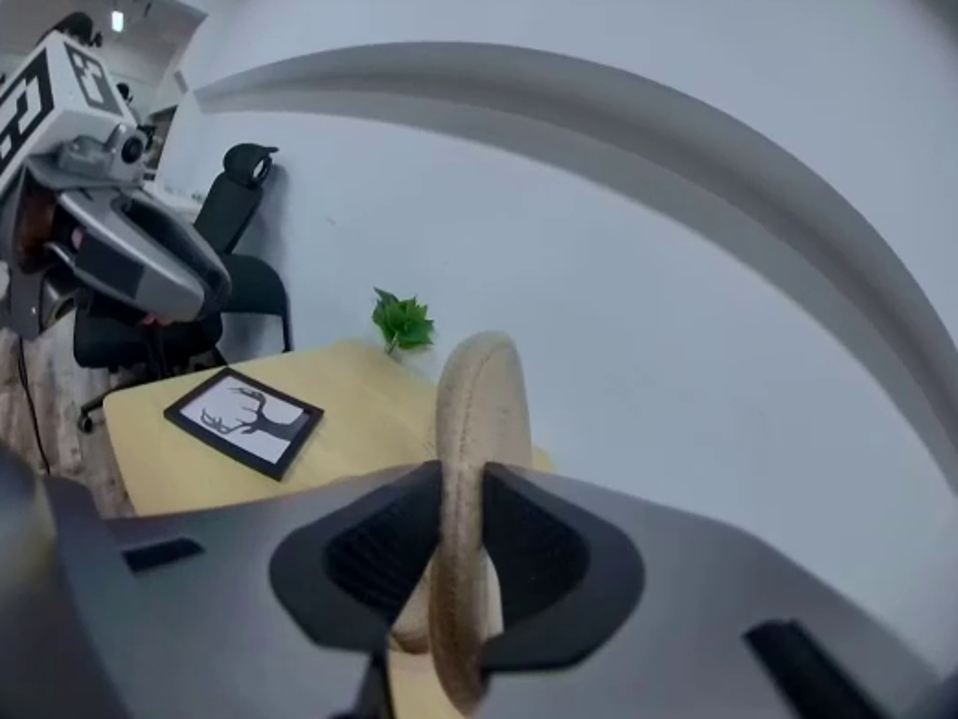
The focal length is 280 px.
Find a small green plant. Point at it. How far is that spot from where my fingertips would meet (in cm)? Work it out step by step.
Where the fingertips would meet: pixel (446, 460), depth ≈ 10.7 cm
Small green plant: pixel (407, 328), depth ≈ 68.4 cm
Forward = object depth - fingertip depth = 68.4 - 10.7 = 57.7 cm
Right of the fingertips ≈ -13.3 cm
Down from the fingertips ≈ -5.6 cm
Total distance = sqrt(forward^2 + right^2 + down^2) = sqrt(57.7^2 + (-13.3)^2 + (-5.6)^2) = 59.5 cm
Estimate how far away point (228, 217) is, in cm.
79.0
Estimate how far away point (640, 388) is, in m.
0.53
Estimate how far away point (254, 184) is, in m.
0.81
